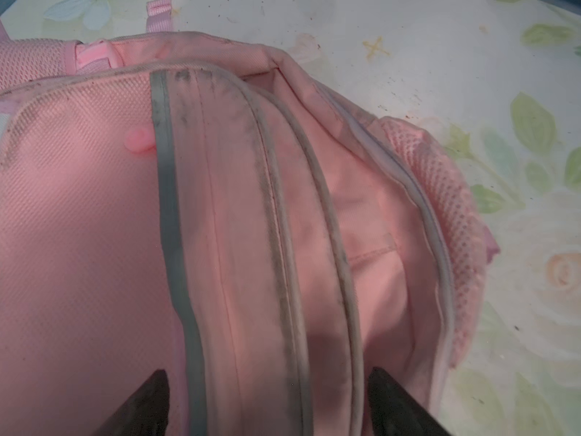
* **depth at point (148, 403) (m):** 0.069
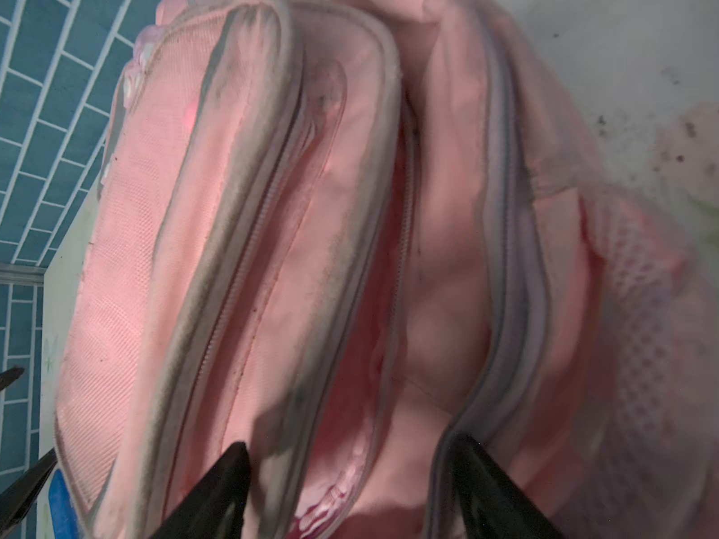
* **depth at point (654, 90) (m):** 0.129
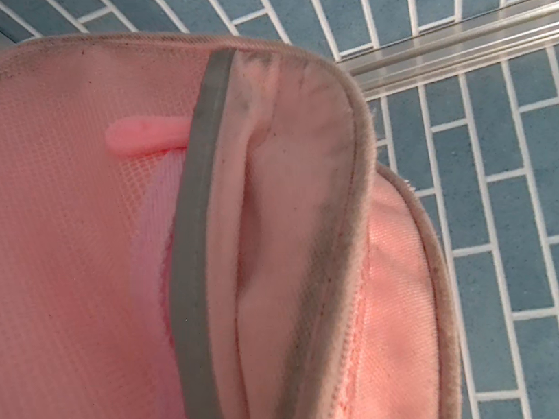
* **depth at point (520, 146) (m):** 0.444
